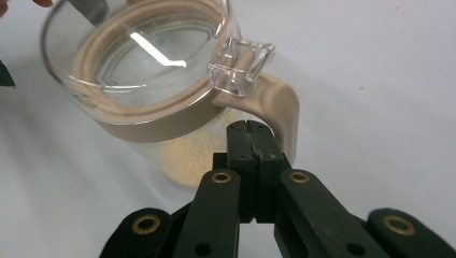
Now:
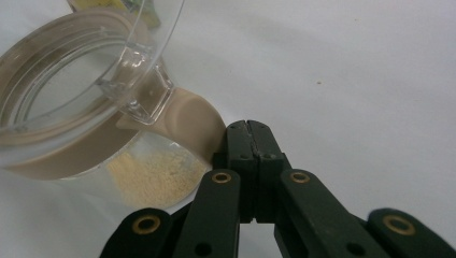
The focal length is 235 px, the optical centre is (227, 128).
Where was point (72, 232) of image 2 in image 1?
[119, 200]
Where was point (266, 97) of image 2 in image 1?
[310, 95]
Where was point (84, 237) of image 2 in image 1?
[130, 205]
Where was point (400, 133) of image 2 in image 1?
[443, 142]
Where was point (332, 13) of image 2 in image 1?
[380, 21]
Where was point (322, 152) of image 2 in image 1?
[364, 151]
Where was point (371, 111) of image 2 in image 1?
[414, 118]
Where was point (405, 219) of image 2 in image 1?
on the gripper
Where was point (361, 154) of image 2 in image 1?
[403, 157]
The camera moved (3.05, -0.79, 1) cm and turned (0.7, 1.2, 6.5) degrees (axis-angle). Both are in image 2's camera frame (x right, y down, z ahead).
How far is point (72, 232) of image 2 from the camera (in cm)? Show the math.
Match in image 1: (119, 200)
Lens distortion: small
With the camera's turn undone = (119, 200) rotated by (-0.7, -1.2, -6.5) degrees = (122, 216)
Shift in x = 122 - 72 = 50 px
Pixels from centre = 122 - 227 = -105 px
Depth = (focal length · move right - pixels from centre · move ahead) / shift = (235 · 3.05 - (-105) · 1) / 50 = (716.75 - (-105)) / 50 = 821.75 / 50 = 16.4 cm
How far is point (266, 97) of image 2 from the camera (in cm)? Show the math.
Match in image 1: (310, 95)
Lens distortion: small
With the camera's turn undone = (310, 95) rotated by (-0.7, -1.2, -6.5) degrees = (300, 89)
Shift in x = 300 - 266 = 34 px
Pixels from centre = 300 - 227 = 73 px
Depth = (focal length · move right - pixels from centre · move ahead) / shift = (235 · 3.05 - 73 · 1) / 34 = (716.75 - 73) / 34 = 643.75 / 34 = 18.9 cm
